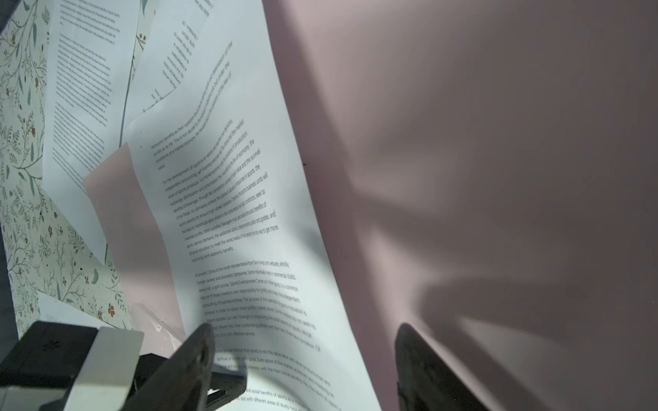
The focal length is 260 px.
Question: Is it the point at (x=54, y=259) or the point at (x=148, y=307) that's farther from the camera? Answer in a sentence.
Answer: Given the point at (x=54, y=259) and the point at (x=148, y=307), the farther one from the lens is the point at (x=54, y=259).

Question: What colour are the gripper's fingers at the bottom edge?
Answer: Black

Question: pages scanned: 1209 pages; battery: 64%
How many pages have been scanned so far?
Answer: So far, 1209 pages have been scanned.

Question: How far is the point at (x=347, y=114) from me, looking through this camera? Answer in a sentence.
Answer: From the viewpoint of this photo, the point at (x=347, y=114) is 14.7 cm away.

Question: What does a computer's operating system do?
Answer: It manages the computer's hardware and lets other programs run on it.

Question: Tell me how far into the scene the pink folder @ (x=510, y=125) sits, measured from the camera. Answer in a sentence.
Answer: The distance between the lens and the pink folder @ (x=510, y=125) is 11.9 cm.

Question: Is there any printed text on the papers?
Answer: Yes, the papers are covered with lines of printed text.

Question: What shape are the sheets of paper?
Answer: The sheets are rectangular.

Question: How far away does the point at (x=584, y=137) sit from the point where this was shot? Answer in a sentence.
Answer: From the lens, the point at (x=584, y=137) is about 11.0 cm away.

